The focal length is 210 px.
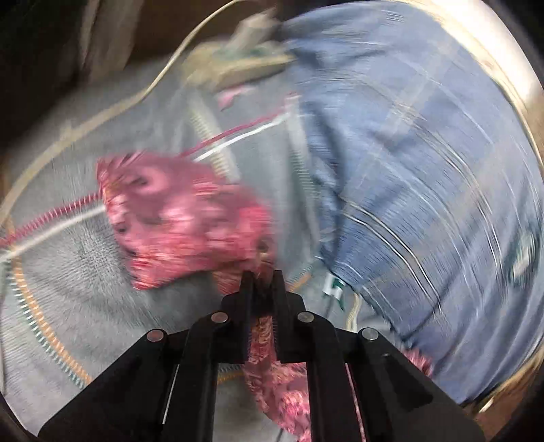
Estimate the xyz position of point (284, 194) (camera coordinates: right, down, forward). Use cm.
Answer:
(1.9, -2.8, 18.8)

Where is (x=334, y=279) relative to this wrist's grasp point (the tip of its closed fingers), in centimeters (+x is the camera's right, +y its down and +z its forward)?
(10.5, 4.7, 16.3)

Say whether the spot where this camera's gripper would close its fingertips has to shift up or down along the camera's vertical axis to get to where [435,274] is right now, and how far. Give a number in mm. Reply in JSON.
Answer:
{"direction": "down", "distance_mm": 28}

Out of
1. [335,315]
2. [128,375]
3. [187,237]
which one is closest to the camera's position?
[128,375]

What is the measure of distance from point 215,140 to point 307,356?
145mm

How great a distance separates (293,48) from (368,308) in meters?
0.377

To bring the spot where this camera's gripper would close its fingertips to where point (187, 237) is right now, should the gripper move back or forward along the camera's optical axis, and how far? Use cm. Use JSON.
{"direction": "back", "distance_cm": 2.6}

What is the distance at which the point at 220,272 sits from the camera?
0.115 metres

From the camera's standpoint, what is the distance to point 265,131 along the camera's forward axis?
0.171 m

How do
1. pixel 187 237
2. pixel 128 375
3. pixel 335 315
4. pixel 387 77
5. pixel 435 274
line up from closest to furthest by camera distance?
pixel 128 375, pixel 187 237, pixel 387 77, pixel 435 274, pixel 335 315

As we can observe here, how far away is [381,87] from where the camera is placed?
0.153 m

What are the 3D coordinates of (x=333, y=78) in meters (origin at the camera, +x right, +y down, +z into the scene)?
(0.071, -0.150, 0.167)

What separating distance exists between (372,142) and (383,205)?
0.068 m

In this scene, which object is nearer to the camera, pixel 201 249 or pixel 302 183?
pixel 201 249

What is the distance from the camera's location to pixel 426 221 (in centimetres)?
18.3

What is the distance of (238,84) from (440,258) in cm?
29.5

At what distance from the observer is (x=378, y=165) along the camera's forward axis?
18.5 centimetres

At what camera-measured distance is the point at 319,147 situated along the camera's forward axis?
0.651ft

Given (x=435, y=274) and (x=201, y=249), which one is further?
(x=435, y=274)

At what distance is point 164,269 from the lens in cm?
10.3

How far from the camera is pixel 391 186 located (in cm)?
18.7

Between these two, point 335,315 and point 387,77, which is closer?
point 387,77

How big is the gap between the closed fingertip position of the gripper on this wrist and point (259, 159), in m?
0.096

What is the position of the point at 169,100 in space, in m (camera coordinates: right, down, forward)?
(-0.071, -0.093, 0.126)

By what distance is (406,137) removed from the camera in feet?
0.535

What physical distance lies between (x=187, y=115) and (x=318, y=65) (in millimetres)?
148
